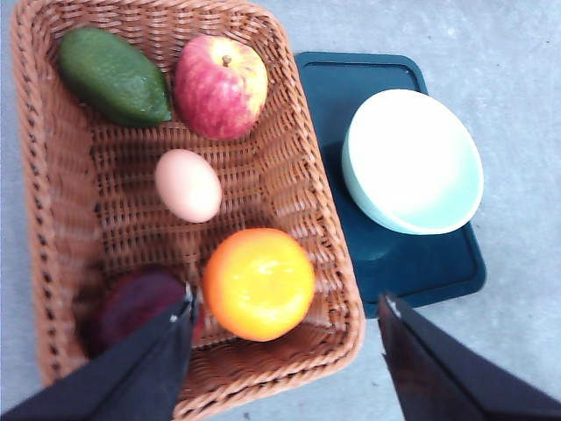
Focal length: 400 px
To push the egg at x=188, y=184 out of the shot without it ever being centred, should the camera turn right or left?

right

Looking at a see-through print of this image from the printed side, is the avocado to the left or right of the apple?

left

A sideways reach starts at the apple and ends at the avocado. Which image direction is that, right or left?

left

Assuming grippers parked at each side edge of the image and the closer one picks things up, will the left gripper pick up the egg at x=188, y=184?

yes

